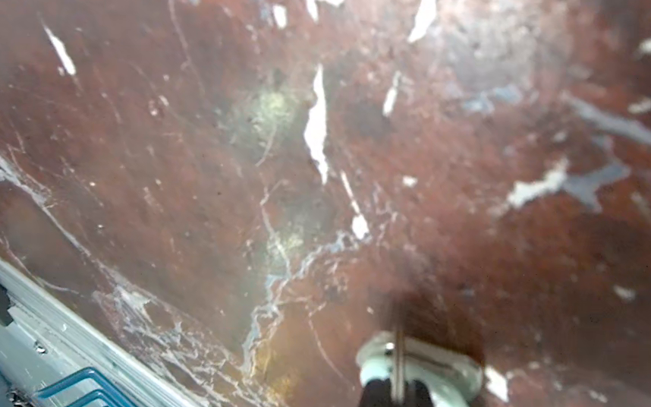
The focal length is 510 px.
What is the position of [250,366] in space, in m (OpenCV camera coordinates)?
(-0.023, 0.048, 0.185)

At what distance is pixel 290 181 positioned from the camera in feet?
0.335

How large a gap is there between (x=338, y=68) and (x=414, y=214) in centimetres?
2.7

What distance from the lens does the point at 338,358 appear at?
14.0cm

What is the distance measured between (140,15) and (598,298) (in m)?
0.090

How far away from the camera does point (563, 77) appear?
56mm

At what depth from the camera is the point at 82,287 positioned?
0.249 meters

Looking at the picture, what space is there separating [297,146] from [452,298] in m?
0.038

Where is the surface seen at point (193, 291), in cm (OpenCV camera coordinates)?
(-3.9, 2.4, 17.1)

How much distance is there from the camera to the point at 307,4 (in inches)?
2.81

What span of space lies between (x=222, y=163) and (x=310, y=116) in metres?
0.033

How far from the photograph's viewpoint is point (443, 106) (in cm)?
6.9

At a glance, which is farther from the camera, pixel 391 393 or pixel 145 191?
pixel 145 191

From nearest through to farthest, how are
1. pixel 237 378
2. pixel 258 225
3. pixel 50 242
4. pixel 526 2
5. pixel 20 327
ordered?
1. pixel 526 2
2. pixel 258 225
3. pixel 237 378
4. pixel 50 242
5. pixel 20 327

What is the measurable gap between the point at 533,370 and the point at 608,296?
2.7 centimetres

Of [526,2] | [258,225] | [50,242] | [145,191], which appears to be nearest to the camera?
[526,2]

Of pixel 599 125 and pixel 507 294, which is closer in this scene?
pixel 599 125

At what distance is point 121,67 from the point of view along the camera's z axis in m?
0.113

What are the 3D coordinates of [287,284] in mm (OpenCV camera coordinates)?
(-8, 17, 131)

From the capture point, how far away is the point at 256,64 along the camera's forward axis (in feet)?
0.283

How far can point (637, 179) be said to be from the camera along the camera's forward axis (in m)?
0.059

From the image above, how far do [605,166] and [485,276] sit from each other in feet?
0.102

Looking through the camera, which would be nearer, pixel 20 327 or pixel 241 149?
pixel 241 149
